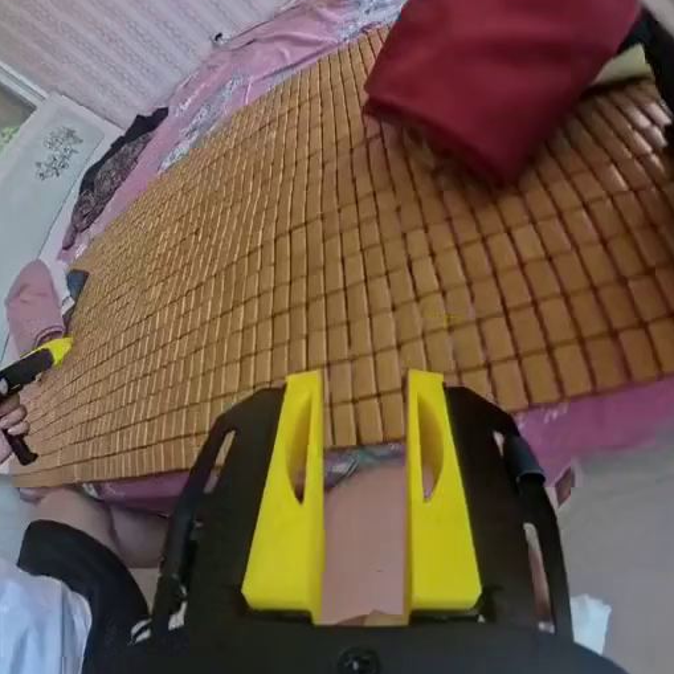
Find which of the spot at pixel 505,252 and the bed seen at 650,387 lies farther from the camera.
The spot at pixel 505,252 is farther.
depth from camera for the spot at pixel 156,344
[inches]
The depth is 22.2 in.
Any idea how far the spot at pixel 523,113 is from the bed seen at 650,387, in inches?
Estimated: 10.1 in.
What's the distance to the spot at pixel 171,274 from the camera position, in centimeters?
63.0 cm or so.
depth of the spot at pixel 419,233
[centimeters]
Estimated at 36.4 cm.
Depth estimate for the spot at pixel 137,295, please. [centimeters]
Around 68.6 cm.
